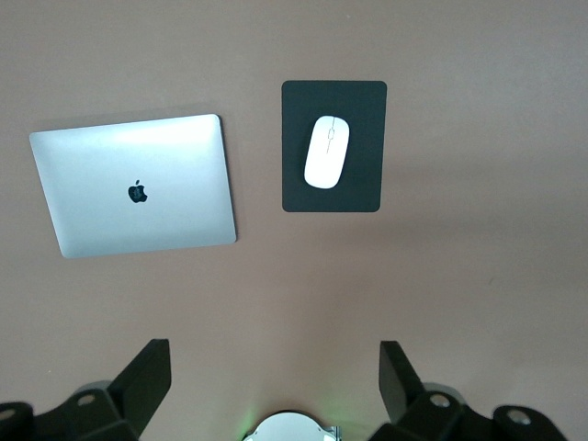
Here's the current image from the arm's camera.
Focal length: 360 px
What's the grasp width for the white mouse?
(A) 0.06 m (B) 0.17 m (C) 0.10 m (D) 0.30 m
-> (A)
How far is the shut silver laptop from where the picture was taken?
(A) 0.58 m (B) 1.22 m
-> (A)
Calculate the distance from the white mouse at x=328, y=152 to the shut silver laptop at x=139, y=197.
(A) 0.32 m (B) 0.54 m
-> (A)
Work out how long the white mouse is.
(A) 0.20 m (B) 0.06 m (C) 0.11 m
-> (C)
